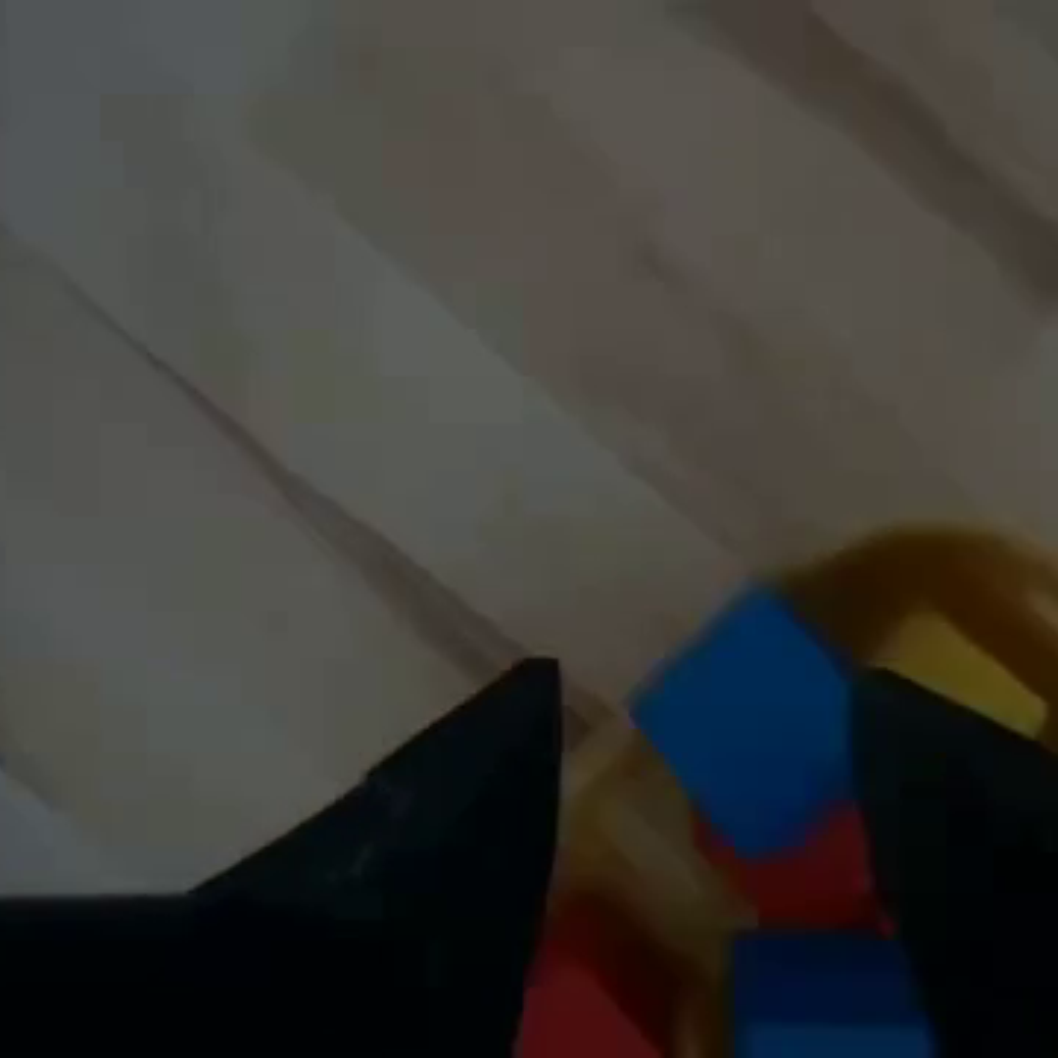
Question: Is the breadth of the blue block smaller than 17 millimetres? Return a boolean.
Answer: False

